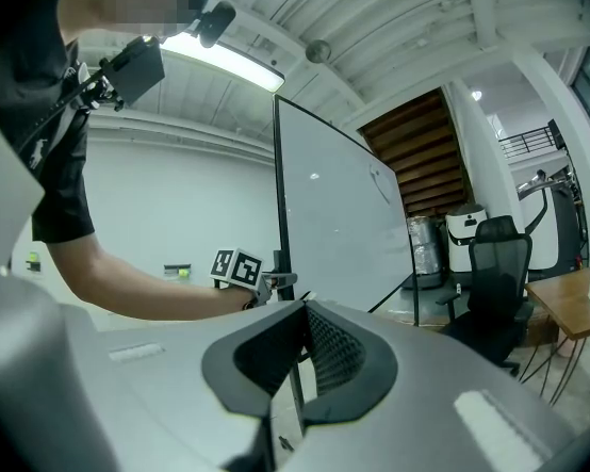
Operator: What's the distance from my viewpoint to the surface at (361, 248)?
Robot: About 62.9 centimeters
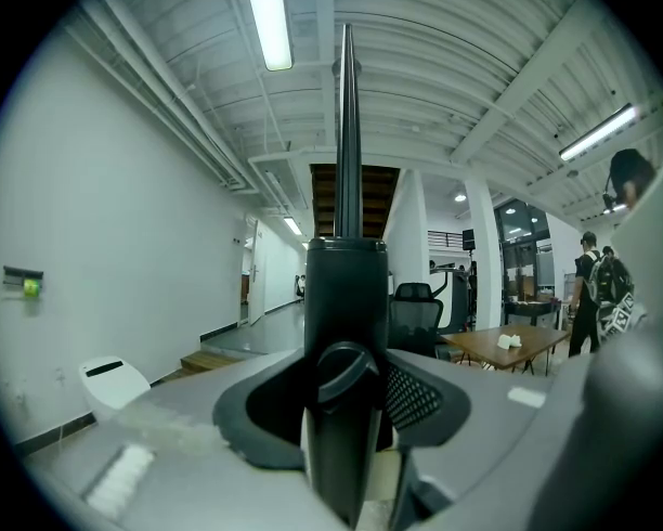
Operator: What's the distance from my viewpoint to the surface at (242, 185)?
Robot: About 218.8 centimeters
